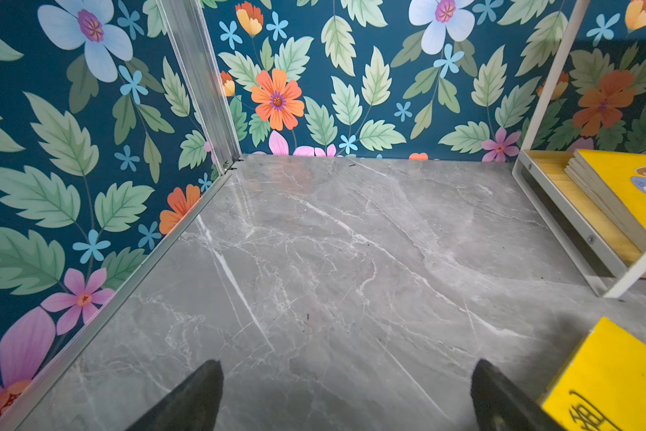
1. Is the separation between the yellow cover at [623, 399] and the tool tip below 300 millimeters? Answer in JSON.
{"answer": true}
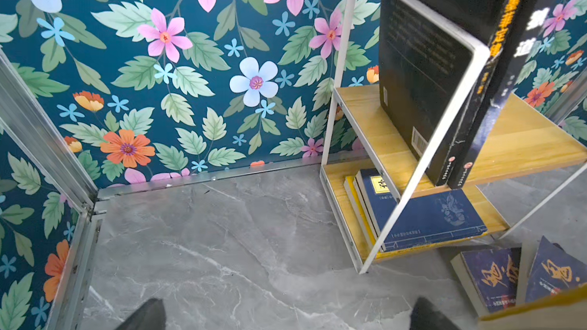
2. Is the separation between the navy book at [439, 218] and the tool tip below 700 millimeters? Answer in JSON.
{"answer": true}
